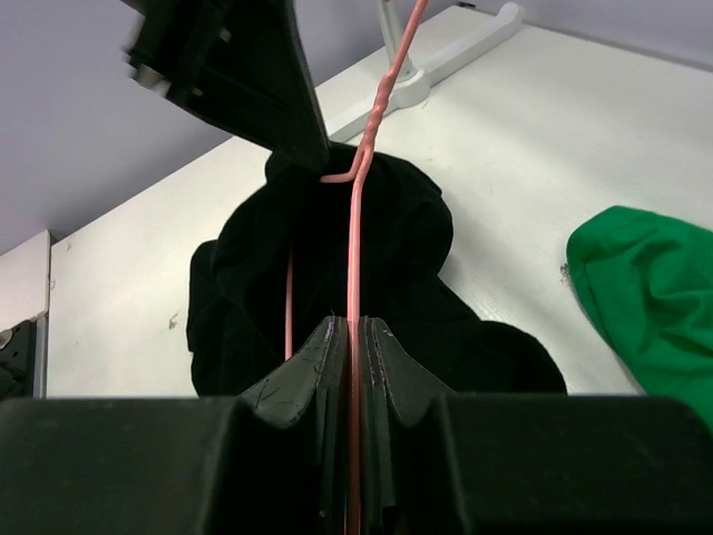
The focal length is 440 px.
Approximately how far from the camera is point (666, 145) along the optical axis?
14.66 inches

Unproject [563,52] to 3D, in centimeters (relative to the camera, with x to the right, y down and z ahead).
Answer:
(24.7, -24.9, 50.9)

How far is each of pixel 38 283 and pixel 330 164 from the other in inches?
19.54

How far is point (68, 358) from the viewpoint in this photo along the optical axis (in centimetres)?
44.6

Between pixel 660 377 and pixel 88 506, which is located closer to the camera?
pixel 88 506

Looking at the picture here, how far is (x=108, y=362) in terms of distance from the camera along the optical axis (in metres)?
0.423

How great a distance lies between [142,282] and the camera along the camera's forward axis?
487 millimetres

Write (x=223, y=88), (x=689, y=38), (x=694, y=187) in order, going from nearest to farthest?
(x=223, y=88) < (x=694, y=187) < (x=689, y=38)

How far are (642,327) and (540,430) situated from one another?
291mm

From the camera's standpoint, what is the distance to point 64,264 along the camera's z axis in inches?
22.28

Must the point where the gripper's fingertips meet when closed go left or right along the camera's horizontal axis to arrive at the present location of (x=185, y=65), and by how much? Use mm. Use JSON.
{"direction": "left", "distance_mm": 72}

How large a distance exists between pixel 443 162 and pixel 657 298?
0.243 meters

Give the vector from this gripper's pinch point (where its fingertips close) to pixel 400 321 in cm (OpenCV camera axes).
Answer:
(3.0, 1.5, 13.0)

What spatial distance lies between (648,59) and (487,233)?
11.04 inches

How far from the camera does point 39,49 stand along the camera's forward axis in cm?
51.5

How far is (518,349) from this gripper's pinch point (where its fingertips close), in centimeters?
14.9

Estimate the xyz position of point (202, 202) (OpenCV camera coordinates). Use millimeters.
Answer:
(-190, -80, 553)

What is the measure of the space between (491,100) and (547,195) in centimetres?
17.1

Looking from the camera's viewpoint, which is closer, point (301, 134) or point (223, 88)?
point (223, 88)

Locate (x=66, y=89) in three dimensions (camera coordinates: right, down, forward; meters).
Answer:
(-0.362, -0.222, 0.549)

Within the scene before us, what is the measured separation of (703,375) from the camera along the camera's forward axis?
243 millimetres

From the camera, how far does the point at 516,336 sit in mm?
261

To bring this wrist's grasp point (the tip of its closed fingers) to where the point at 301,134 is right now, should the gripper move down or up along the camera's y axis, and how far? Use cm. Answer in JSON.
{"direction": "up", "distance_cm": 8.8}

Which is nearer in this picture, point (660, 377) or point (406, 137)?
point (660, 377)

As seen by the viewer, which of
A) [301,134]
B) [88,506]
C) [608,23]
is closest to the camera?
[88,506]

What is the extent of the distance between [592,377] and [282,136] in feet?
0.775

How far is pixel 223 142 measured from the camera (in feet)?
2.217
